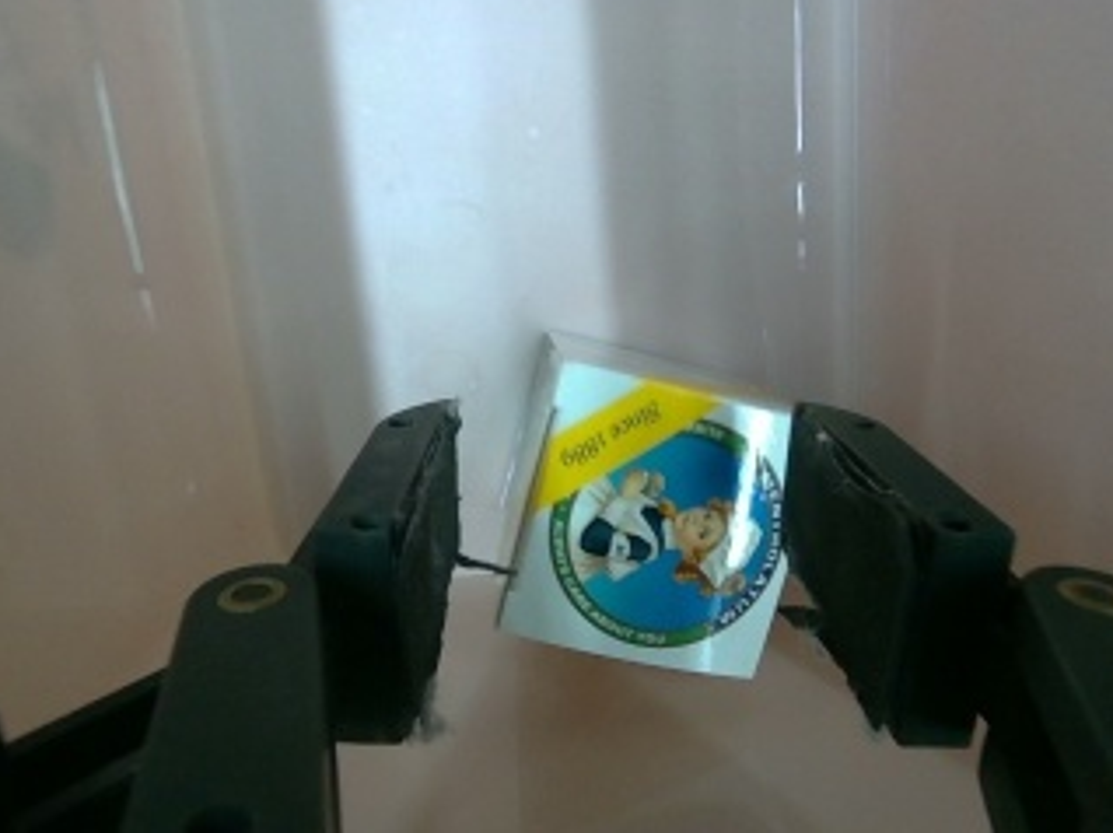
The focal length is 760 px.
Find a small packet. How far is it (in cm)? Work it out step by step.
Location: (652, 561)
Opposite edges: (617, 655), (685, 373)
Size in the image = sqrt((685 - 617)**2 + (655 - 373)**2) = 290 px
Real size ~ 4.7 cm
Depth = focal length * real size / size in the image = 760 * 4.7 / 290 = 12.3 cm
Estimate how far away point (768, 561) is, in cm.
12.1
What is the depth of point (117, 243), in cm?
16.8
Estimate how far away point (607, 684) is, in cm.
19.8
